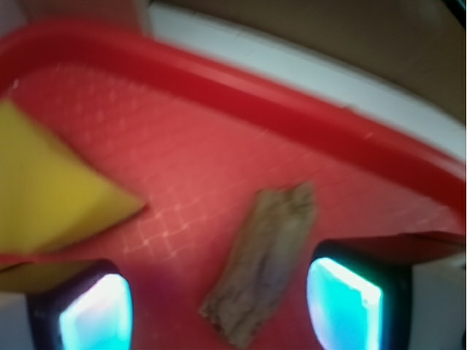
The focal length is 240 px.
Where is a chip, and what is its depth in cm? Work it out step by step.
Location: (263, 266)
Edge pixels: (233, 245), (293, 276)
Size in pixels = sqrt((293 - 233)^2 + (276 - 245)^2) = 68 px
Real size: about 2.4 cm
Distance = focal length * real size / size in pixels = 240 * 2.4 / 68 = 8.5 cm
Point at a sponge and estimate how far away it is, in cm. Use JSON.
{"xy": [51, 189], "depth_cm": 7.2}
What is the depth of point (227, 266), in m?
0.09
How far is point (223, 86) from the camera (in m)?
0.10
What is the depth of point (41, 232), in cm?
6.9
